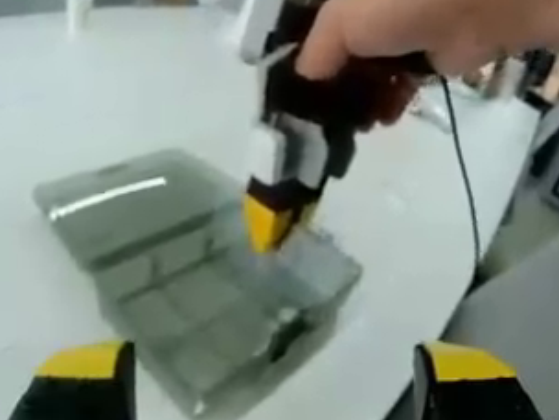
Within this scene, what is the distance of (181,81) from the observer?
622mm

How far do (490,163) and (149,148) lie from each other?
628 mm

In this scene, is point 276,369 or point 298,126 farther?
point 276,369

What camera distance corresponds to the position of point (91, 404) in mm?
75

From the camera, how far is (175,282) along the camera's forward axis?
29.6 centimetres

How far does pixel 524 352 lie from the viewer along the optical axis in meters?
0.231

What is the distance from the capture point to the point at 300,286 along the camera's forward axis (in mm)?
317

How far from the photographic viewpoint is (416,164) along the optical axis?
1.921 ft

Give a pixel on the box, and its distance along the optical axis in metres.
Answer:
(197,277), 0.306 metres

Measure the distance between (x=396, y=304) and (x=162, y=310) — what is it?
0.658ft

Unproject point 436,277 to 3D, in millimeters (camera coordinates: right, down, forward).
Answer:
(163, 71, 380)

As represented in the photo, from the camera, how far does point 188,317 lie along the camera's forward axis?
10.76 inches

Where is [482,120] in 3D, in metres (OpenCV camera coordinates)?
(0.562, -0.236, 0.956)

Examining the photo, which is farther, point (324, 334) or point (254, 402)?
point (324, 334)

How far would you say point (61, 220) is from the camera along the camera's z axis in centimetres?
27.7

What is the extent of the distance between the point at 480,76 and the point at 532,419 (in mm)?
1304

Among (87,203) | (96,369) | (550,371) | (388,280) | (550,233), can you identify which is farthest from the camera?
(550,233)

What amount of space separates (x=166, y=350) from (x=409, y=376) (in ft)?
0.597
